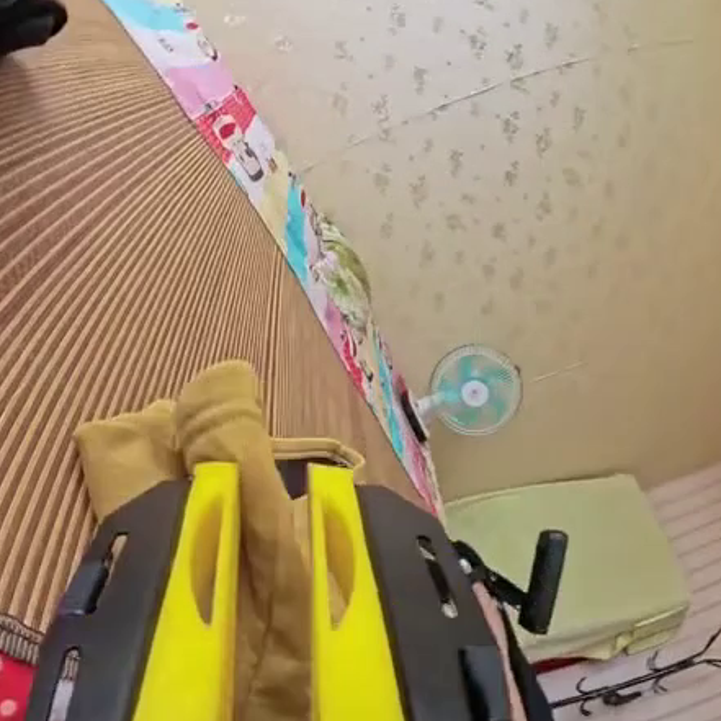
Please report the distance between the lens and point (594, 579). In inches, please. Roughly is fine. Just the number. 91
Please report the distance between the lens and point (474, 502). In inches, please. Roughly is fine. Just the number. 112
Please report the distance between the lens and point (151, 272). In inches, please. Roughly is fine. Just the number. 18
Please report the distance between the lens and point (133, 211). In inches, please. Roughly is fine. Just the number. 19
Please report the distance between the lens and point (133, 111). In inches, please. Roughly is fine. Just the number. 24
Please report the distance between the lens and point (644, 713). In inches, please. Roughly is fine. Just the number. 79
